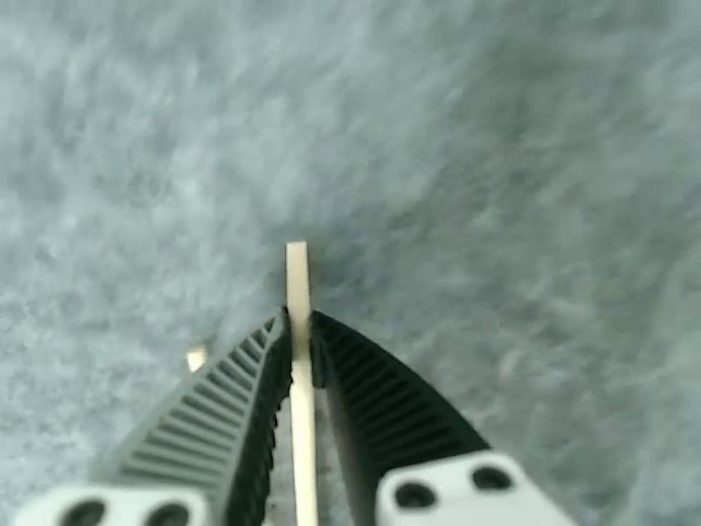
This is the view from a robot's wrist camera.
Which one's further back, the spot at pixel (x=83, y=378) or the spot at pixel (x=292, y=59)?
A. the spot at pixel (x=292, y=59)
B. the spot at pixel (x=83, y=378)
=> B.
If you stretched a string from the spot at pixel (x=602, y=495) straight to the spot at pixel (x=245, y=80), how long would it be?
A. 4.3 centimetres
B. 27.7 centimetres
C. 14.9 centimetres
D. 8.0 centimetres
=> C.
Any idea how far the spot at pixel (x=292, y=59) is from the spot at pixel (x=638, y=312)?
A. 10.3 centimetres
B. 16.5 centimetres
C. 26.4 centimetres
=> A.
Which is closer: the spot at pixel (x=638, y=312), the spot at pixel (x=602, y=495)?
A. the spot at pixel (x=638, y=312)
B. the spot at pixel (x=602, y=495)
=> A.
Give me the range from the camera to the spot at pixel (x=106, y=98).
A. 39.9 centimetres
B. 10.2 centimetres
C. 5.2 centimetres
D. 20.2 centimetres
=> B.
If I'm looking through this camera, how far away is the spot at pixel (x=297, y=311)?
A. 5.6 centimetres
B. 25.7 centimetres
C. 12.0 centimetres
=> C.
